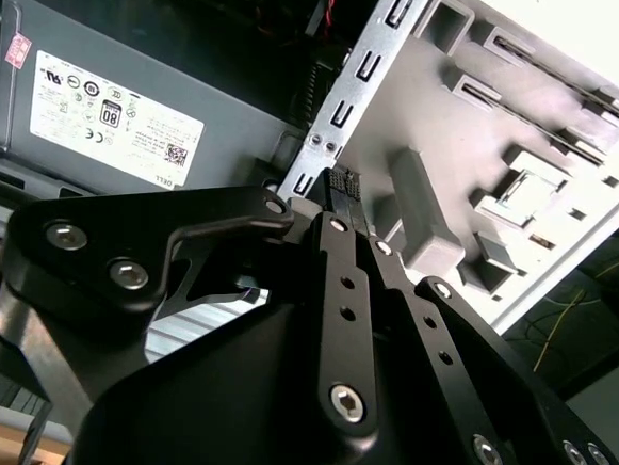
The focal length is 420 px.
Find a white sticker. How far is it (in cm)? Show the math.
Location: (84, 113)
Edge pixels: (33, 90), (192, 157)
Span in pixels = sqrt((192 - 33)^2 + (157 - 90)^2) = 173 px
Actual span ≈ 7.8 cm
Distance = focal length * actual span / span in pixels = 420 * 7.8 / 173 = 18.9 cm
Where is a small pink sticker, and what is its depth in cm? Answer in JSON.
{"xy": [20, 45], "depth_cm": 18.3}
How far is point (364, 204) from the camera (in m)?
0.396
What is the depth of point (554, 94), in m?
0.333
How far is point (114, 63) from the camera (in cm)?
18.6
